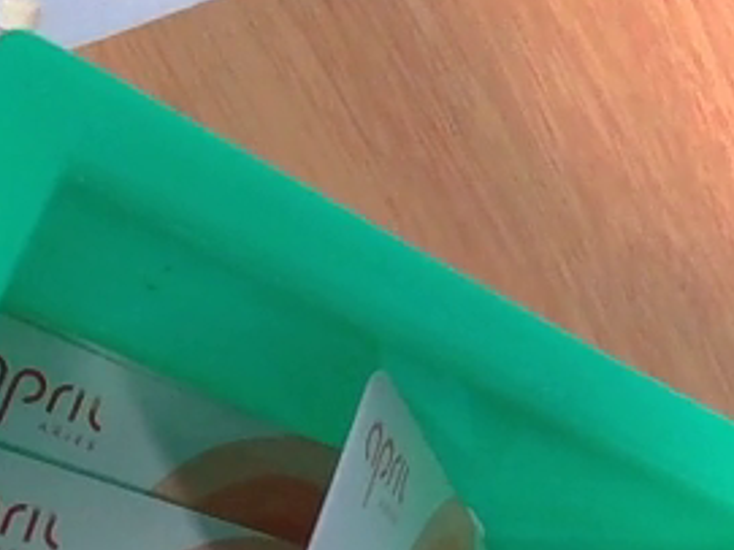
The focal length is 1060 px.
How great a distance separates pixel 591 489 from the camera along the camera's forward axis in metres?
0.135

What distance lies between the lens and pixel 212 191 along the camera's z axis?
0.328 ft

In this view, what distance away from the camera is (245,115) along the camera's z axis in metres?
0.192

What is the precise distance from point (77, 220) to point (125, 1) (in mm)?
110

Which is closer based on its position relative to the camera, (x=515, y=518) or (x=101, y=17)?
(x=515, y=518)

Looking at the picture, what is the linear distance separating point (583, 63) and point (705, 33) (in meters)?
0.040

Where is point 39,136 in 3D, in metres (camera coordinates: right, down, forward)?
(-0.029, -0.012, 0.093)

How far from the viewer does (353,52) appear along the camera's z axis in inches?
8.07

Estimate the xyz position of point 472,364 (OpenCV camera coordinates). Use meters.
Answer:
(0.011, 0.009, 0.111)

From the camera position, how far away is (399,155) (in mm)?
206

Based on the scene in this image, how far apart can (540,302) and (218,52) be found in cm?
8.0

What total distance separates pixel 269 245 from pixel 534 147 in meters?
0.130

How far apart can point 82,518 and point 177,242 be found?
0.199 feet

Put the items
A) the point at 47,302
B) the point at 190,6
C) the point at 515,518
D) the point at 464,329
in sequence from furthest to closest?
the point at 190,6 > the point at 515,518 > the point at 47,302 > the point at 464,329

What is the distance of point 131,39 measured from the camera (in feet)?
0.605

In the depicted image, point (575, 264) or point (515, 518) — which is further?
point (575, 264)

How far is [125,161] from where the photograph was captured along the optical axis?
9.7 cm

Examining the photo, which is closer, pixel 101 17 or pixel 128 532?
pixel 128 532

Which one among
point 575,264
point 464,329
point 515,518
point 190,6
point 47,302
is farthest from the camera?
point 575,264

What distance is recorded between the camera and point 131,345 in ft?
0.478

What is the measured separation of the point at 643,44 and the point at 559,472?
0.138 metres

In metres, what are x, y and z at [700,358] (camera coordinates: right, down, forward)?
(0.073, 0.018, 0.233)

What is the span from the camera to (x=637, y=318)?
0.227 meters
